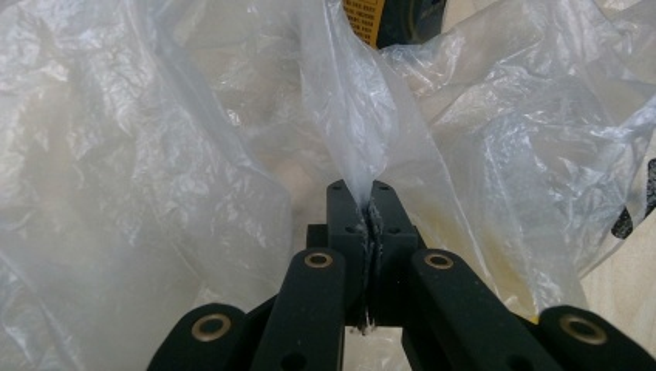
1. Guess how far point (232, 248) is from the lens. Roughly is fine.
16 cm.
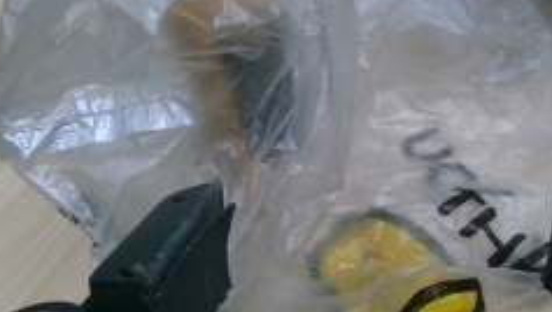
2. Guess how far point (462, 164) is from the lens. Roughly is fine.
27 cm.
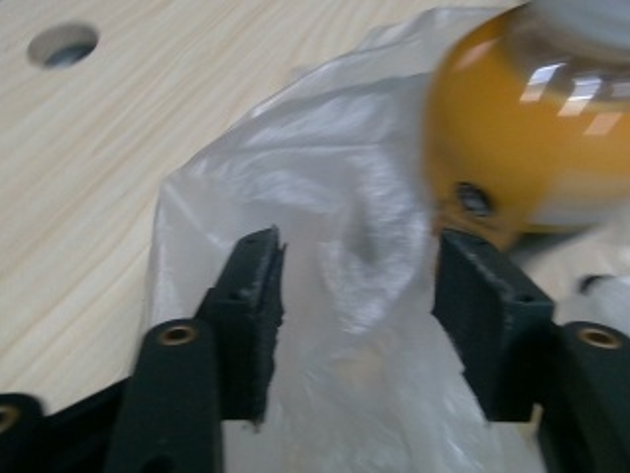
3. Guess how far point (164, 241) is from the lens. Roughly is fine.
23 cm.
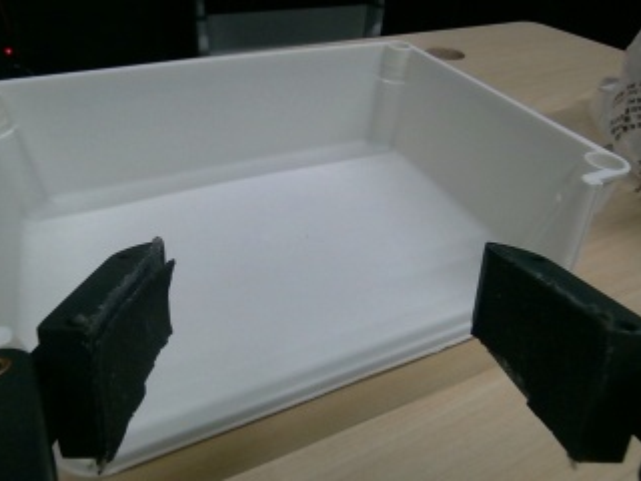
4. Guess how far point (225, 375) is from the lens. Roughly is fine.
20 cm.
